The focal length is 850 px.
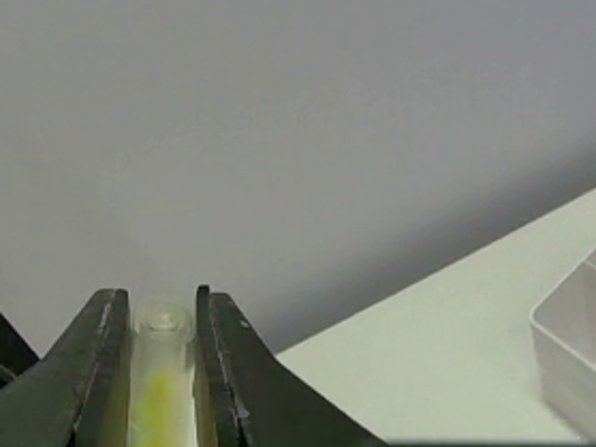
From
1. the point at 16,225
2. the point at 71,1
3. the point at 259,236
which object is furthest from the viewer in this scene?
the point at 259,236

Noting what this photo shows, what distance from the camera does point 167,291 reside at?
67.3 cm

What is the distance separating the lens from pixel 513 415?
60.6 centimetres

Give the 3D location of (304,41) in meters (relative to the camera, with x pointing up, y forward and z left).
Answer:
(0.137, 0.638, -0.004)

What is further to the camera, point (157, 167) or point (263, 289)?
point (263, 289)

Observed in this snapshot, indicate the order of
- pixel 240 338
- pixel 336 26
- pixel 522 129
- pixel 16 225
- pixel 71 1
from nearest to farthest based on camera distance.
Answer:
pixel 240 338, pixel 71 1, pixel 16 225, pixel 336 26, pixel 522 129

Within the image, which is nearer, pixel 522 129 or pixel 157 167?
pixel 157 167

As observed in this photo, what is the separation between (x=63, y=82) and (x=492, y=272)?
39.1 centimetres

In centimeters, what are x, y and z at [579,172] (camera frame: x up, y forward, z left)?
(4.9, 83.3, -25.8)

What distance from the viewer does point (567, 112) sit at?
794mm

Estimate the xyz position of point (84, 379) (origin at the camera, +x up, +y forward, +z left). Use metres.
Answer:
(-0.018, 0.098, 0.025)

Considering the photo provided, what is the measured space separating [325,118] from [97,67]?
0.635 feet

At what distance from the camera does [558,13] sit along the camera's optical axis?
742mm

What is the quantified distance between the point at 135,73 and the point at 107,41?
0.104 ft

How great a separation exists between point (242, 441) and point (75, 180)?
0.539m

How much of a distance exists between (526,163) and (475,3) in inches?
6.66

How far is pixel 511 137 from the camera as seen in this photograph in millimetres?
775

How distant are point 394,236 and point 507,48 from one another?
183mm

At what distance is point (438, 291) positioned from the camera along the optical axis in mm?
731

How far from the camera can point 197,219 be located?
25.92 inches

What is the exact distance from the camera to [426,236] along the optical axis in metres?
0.778

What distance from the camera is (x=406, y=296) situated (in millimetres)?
734

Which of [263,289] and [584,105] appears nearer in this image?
[263,289]
